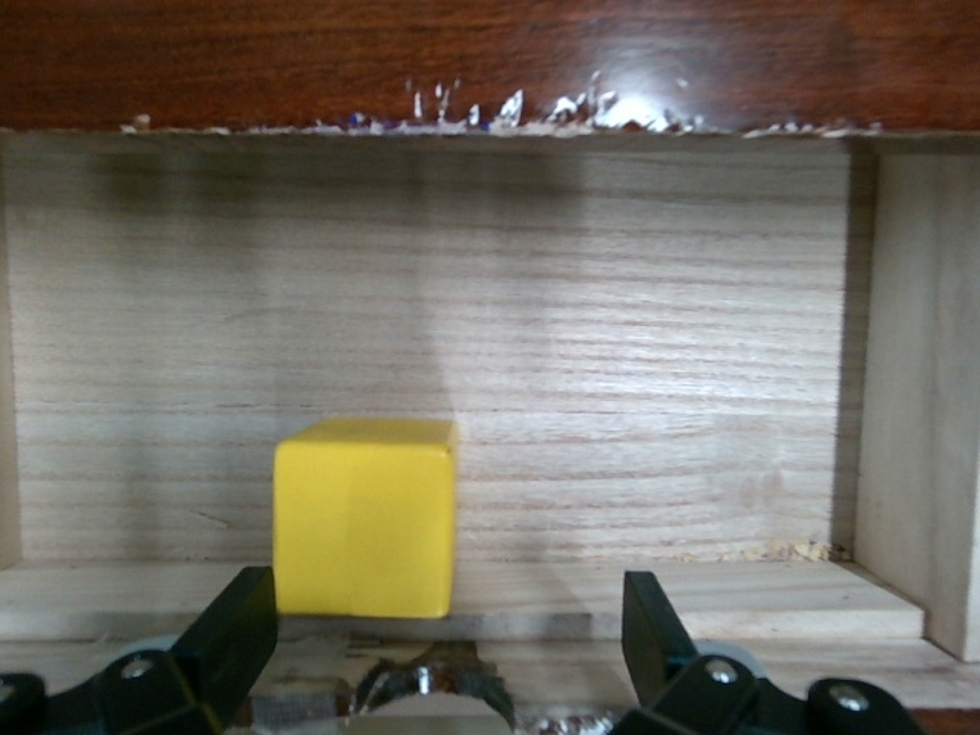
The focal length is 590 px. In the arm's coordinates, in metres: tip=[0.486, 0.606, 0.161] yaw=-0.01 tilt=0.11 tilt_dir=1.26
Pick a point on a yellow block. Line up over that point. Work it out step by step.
Yellow block: at (365, 516)
Where the gripper would land: (455, 582)
Gap right in the image: about -0.025 m
Gap up in the image: about 0.019 m
Image right, in the arm's axes = (cos(yaw), sin(yaw)) = (cos(-0.01), sin(-0.01)) = (1.000, -0.010)
Image up, in the arm's axes = (-sin(yaw), cos(yaw)) = (0.010, 1.000)
Move = gap right * image right + gap up * image up = -0.025 * (1.000, -0.010) + 0.019 * (0.010, 1.000) = (-0.025, 0.019) m
New position = tip + move = (0.486, 0.606) + (-0.025, 0.019) = (0.461, 0.625) m
Distance to move = sqrt((-0.025)^2 + 0.019^2) = 0.031 m
Lined up before moving (within 0.02 m)? 0.031 >= 0.02, so no
